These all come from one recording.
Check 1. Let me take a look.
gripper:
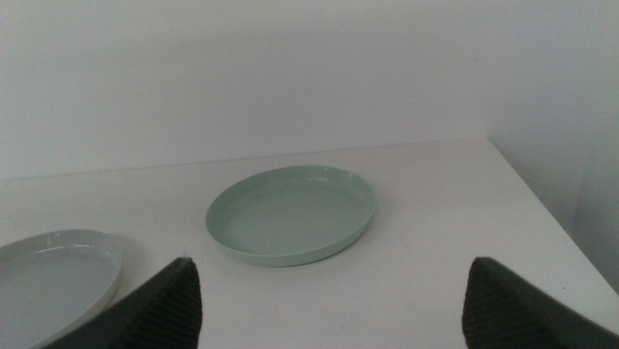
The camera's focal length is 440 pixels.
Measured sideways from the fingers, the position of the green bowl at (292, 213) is 0.026 m left.
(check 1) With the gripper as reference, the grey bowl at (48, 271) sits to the left.
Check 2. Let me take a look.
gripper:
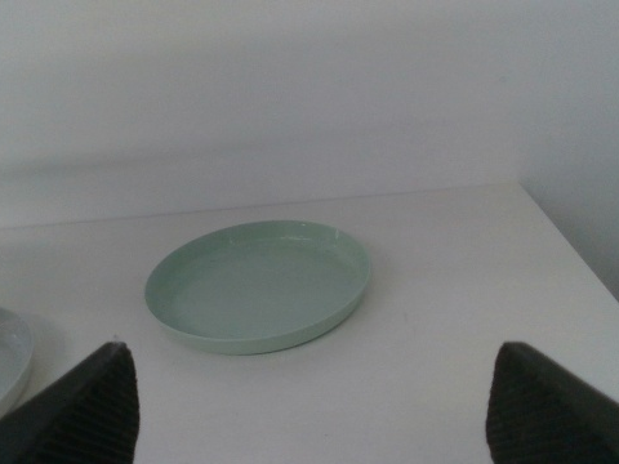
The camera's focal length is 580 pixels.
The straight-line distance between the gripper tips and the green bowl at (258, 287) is 0.366 m.
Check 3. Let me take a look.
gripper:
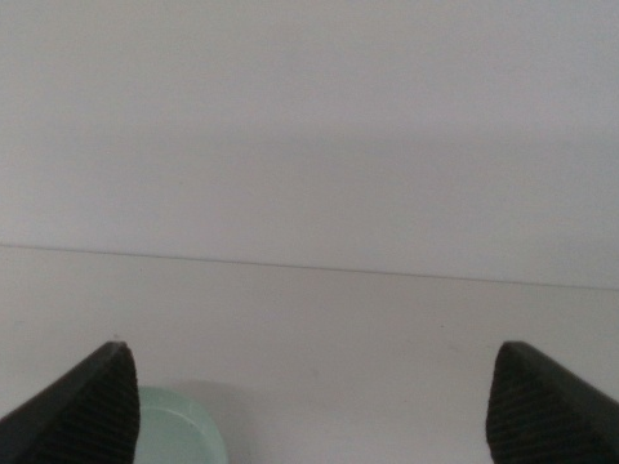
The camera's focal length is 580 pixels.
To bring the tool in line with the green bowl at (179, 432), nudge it left.
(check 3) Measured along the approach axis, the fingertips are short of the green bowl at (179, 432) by 0.313 m.
